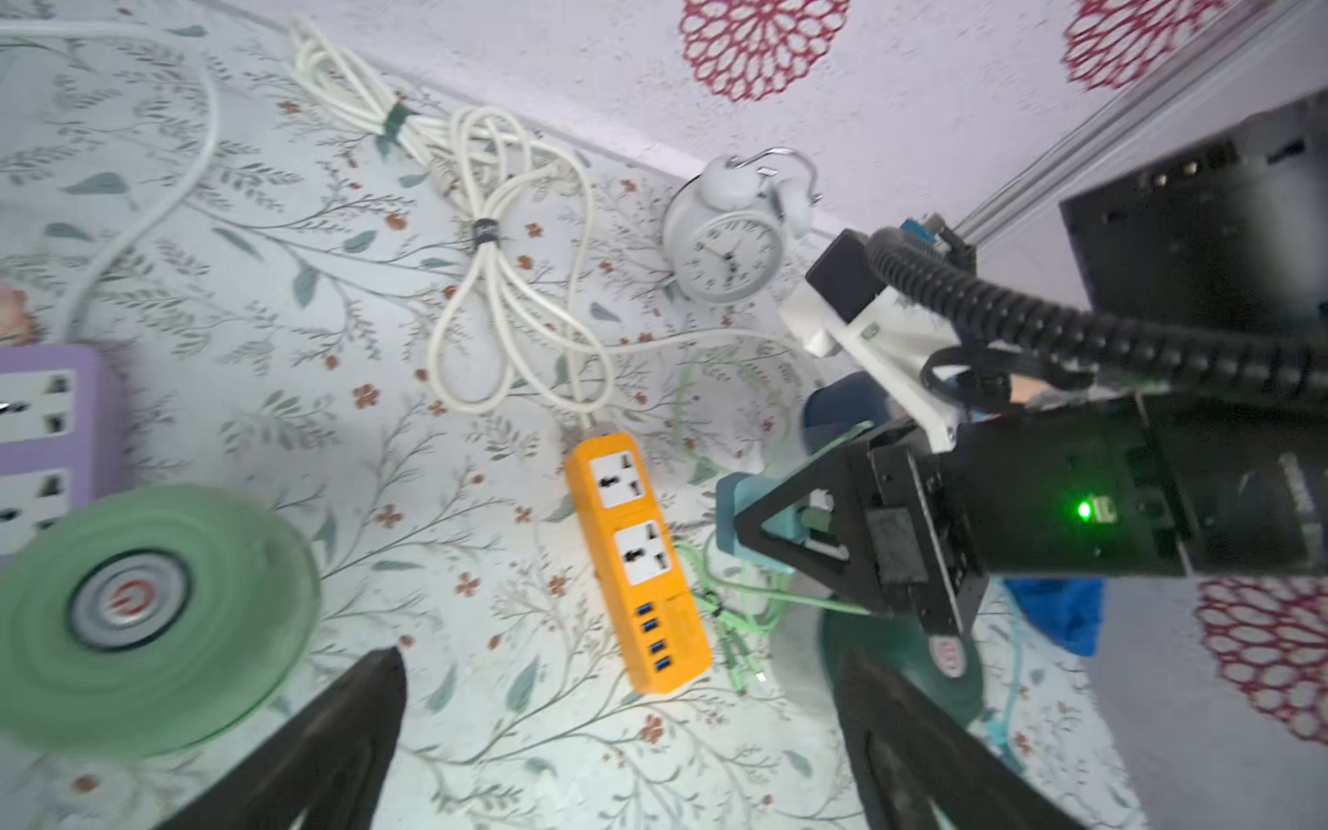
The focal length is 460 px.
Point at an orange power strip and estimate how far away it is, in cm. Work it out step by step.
Pixel: (643, 580)
Opposite edges: (598, 575), (674, 552)
Apparent span = √((674 − 598)² + (575 − 552)²) = 79 px
Physical span ≈ 5.3 cm
Distance from the camera = focal length × physical span / apparent span = 460 × 5.3 / 79 = 30.9 cm
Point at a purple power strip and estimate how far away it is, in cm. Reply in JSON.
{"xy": [80, 413], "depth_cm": 23.0}
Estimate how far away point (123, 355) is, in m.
0.264
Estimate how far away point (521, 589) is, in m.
0.298
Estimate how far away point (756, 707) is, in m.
0.327
